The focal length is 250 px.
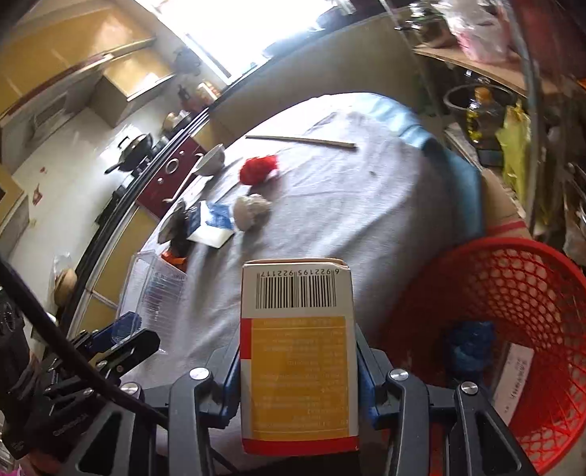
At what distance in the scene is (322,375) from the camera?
0.265 feet

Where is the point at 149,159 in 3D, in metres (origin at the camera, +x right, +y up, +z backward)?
(-0.852, 0.491, -1.236)

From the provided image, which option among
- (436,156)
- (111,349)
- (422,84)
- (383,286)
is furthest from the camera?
(422,84)

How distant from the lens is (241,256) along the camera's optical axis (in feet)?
1.085

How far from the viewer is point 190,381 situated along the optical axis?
0.069 meters

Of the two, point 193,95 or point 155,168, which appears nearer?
point 155,168

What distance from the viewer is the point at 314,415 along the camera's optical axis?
0.073 meters

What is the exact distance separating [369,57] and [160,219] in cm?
143.5

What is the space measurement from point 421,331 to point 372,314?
0.089 metres

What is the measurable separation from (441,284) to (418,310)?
0.123ft

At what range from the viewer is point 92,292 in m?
0.624

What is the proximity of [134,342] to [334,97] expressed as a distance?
0.625 m

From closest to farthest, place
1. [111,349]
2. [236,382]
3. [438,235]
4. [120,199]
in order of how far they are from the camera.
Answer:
[236,382], [111,349], [438,235], [120,199]

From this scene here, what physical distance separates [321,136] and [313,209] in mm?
193

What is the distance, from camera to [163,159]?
106.8 cm

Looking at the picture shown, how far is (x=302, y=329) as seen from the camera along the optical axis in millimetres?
90

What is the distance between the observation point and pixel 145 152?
1219mm

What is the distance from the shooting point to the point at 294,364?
83 millimetres

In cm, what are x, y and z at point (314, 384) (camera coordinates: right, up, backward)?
(0.8, -5.4, -7.9)

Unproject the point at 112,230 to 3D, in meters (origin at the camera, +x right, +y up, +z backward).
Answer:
(-0.694, 0.049, -0.762)

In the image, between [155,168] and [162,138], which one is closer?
[155,168]

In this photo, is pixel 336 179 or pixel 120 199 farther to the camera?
pixel 120 199

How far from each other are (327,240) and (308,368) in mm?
171
